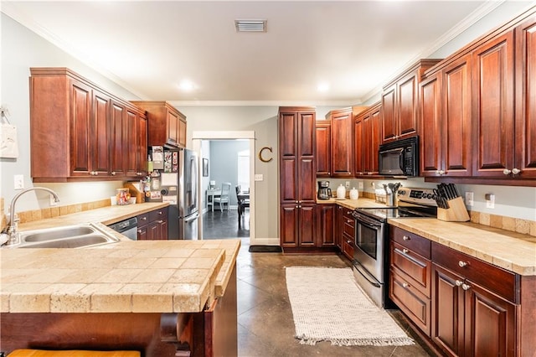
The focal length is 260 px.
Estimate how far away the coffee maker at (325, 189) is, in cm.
456.2
